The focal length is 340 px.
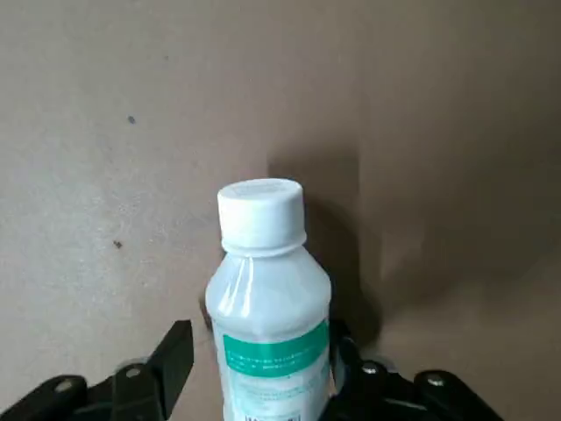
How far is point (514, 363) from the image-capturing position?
148 mm

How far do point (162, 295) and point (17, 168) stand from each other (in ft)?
0.268

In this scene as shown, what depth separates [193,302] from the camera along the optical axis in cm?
15.5

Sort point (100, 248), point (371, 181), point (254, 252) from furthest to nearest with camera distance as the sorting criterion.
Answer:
point (100, 248) > point (371, 181) > point (254, 252)

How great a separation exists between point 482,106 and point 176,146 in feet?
0.370

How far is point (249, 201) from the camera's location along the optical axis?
0.103 metres

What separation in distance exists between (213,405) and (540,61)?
0.664ft

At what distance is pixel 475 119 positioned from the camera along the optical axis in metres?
0.119

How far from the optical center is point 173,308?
0.158 metres

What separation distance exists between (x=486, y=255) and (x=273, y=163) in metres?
0.092

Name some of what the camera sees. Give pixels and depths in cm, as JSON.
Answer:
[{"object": "disinfectant", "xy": [267, 299], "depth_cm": 10.8}]

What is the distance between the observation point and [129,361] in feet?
0.560

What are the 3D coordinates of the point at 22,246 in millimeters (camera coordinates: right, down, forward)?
(-120, 16, 155)

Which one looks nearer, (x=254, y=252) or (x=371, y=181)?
(x=254, y=252)

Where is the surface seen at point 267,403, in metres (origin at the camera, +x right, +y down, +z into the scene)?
(-0.005, 0.065, 0.115)

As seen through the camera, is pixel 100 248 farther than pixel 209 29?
Yes

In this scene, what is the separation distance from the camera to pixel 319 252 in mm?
141

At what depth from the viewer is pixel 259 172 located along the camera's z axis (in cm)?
13.3
